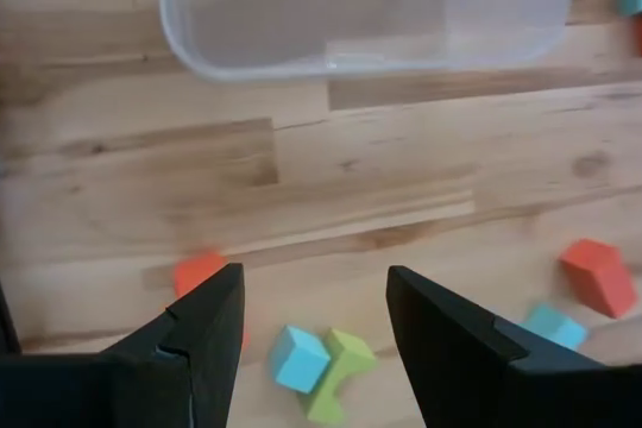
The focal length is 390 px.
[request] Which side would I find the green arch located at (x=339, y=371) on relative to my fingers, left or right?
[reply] right
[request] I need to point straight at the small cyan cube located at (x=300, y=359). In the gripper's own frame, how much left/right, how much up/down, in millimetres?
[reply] left: 5 mm, down: 129 mm
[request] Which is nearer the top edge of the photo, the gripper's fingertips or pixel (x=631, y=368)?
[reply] the gripper's fingertips
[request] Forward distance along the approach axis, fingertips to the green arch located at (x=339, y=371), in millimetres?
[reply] 125 mm
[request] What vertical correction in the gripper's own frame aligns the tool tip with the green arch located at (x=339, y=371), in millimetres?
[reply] down: 142 mm
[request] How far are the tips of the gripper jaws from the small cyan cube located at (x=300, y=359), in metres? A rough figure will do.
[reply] 0.18 m
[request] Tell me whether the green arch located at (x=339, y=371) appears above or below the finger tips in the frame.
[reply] below
